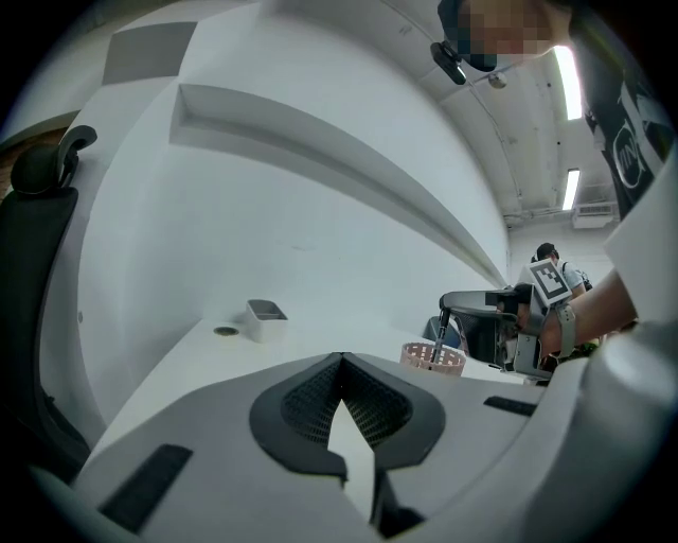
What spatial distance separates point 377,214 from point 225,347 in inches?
32.17

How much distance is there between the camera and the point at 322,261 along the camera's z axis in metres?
0.632

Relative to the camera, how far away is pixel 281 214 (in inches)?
21.71

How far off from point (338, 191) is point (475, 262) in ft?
6.449

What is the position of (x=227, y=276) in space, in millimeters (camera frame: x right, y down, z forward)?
(-367, 18, 459)

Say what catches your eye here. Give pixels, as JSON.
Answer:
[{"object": "holder", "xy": [433, 360]}]

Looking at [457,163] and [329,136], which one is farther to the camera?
[457,163]

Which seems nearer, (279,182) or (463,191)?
(279,182)

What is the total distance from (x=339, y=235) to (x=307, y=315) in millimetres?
352

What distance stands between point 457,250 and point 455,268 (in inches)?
7.38

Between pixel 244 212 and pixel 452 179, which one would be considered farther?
pixel 452 179

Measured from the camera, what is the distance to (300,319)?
0.582 metres

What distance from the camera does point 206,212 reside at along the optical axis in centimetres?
42.1

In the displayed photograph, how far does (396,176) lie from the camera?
708 mm

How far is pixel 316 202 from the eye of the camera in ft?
2.038

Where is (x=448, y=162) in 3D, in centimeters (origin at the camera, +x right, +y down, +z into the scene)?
(88.4, -87.7, 100.4)

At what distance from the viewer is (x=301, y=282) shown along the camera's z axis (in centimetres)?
58.7

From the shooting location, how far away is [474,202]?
129.8 cm
